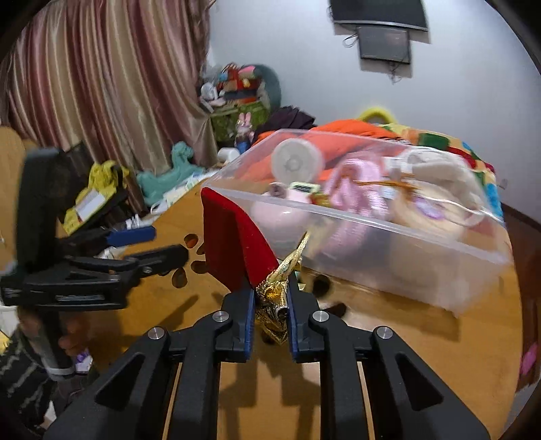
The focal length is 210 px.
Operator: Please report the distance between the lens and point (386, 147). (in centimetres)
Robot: roughly 20.5cm
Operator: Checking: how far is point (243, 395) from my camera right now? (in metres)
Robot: roughly 0.110m
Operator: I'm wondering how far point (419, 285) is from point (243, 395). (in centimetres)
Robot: roughly 15.1cm
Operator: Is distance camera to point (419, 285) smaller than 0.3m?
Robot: yep
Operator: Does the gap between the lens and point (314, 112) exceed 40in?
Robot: yep
